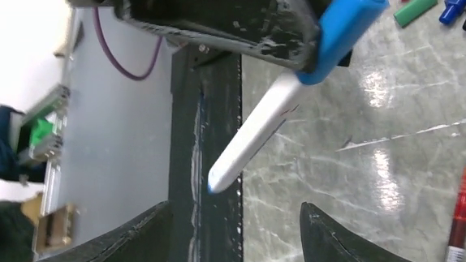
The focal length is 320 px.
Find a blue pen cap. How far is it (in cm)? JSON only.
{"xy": [362, 2], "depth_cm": 8.7}
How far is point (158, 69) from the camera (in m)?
0.483
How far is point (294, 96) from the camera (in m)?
0.118
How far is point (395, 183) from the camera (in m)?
0.239
